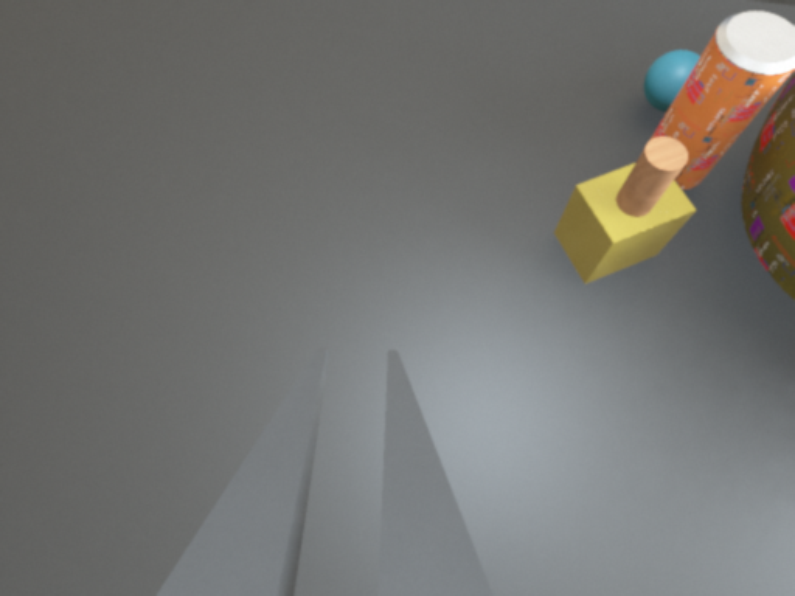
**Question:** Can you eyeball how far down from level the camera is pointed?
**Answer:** approx. 67 deg

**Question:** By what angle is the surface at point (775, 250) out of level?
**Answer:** approx. 74 deg

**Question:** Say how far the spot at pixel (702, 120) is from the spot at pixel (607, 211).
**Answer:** approx. 97 millimeters

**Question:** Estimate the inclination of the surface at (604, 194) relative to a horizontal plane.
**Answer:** approx. 0 deg

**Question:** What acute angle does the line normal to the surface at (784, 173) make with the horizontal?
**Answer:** approx. 5 deg

